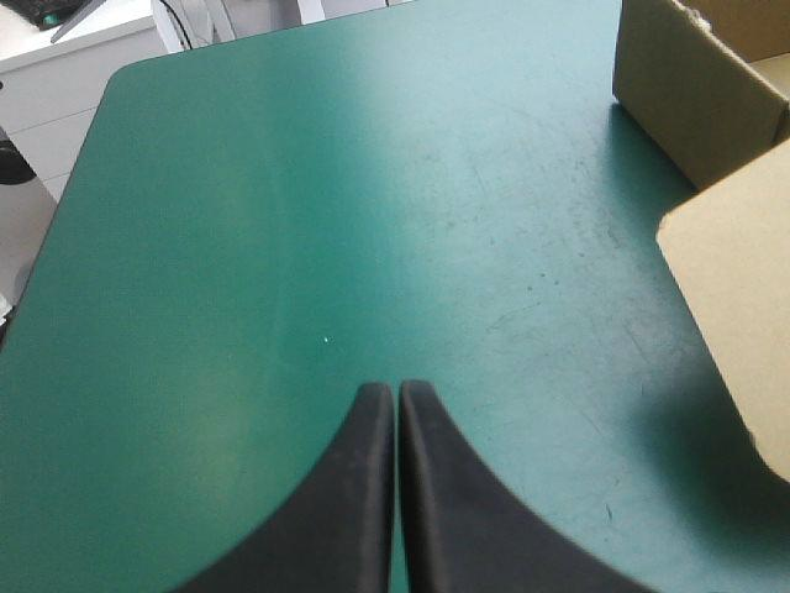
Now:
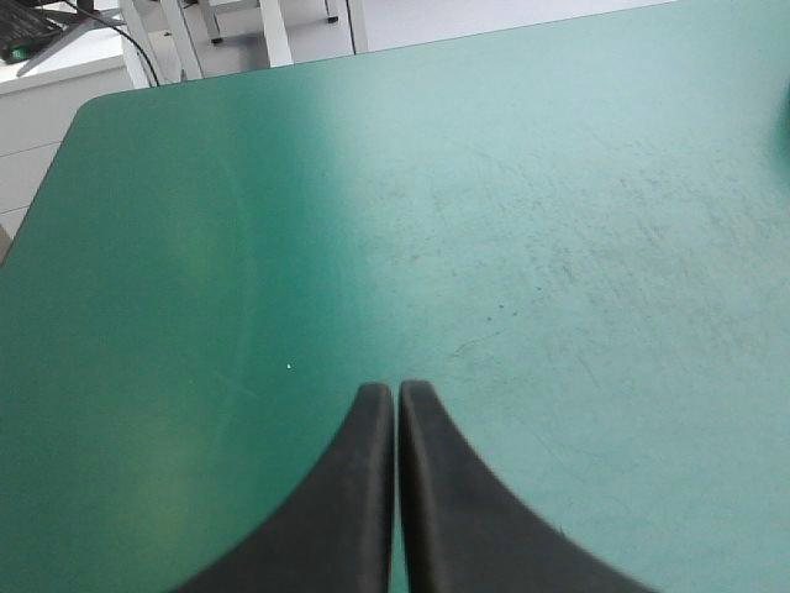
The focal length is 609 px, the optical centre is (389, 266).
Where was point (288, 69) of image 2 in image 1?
[319, 26]
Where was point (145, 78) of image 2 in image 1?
[176, 37]
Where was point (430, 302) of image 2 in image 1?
[468, 271]
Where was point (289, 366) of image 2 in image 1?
[326, 339]
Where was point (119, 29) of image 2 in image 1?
out of view
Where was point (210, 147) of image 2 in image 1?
[241, 113]
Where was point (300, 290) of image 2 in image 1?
[335, 261]
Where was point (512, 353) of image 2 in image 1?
[554, 324]
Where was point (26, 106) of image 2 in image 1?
[61, 73]
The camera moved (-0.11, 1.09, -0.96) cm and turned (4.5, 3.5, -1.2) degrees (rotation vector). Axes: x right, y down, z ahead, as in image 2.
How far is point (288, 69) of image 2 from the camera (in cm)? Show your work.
Same point in image 1: (319, 26)
Lens distortion: small
Corrected for the turn = (319, 26) rotated by (-4.5, -3.5, 1.2) degrees = (288, 76)
Shift in y = 76 - 69 = 7 px, too small to triangulate
Estimated depth: about 66.5 cm
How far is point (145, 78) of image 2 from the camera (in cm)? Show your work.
Same point in image 1: (176, 37)
Lens distortion: small
Corrected for the turn = (176, 37) rotated by (-4.5, -3.5, 1.2) degrees = (144, 81)
Shift in y = 81 - 78 = 3 px, too small to triangulate
Estimated depth: about 118.2 cm
